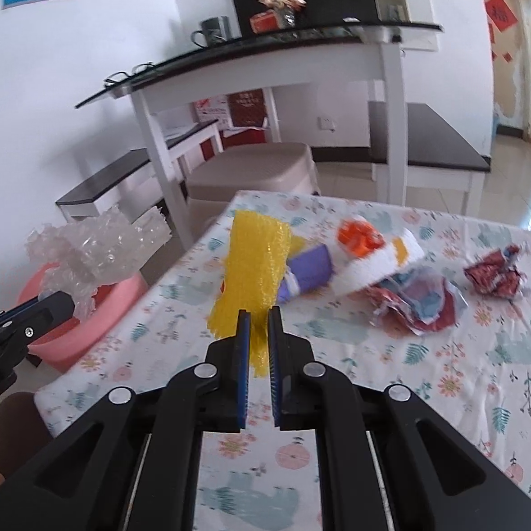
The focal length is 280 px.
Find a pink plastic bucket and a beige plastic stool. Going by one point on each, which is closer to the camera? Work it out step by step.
Pink plastic bucket: pixel (67, 343), depth ≈ 22.7 cm
Beige plastic stool: pixel (257, 166), depth ≈ 61.6 cm
Depths: 22.7 < 61.6
Answer: pink plastic bucket
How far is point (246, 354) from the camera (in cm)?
9.0
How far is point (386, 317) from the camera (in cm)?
23.0
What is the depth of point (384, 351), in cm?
20.4
